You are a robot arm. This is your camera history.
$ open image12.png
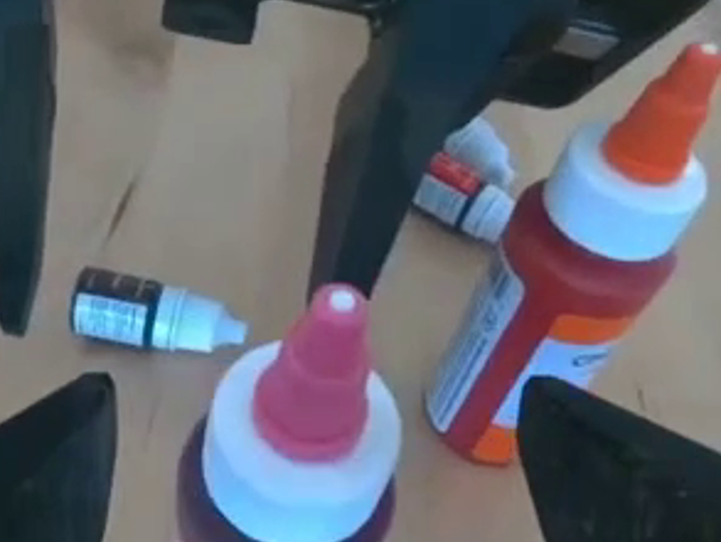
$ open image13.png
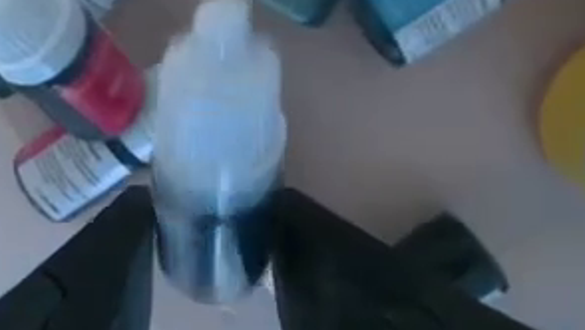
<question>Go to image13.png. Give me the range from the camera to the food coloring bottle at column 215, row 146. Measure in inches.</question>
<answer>3.4</answer>
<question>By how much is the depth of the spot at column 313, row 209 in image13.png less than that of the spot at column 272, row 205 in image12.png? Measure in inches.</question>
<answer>6.8</answer>
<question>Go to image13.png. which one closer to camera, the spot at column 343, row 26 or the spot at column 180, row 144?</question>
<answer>spot at column 180, row 144</answer>
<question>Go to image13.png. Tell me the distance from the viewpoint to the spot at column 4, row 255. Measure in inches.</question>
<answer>5.8</answer>
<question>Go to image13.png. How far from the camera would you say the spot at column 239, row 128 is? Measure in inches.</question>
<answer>3.4</answer>
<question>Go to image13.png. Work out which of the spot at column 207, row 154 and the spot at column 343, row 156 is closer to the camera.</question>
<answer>spot at column 207, row 154</answer>
